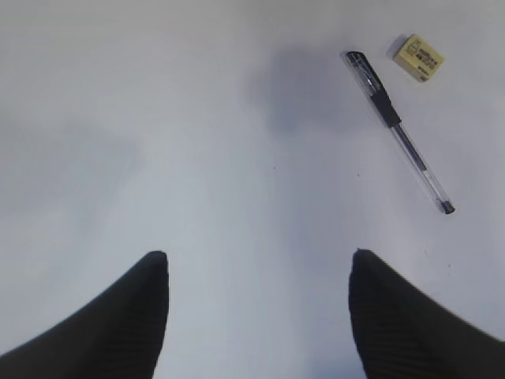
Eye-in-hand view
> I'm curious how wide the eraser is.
Around 33 mm
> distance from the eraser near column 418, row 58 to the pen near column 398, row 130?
Around 57 mm
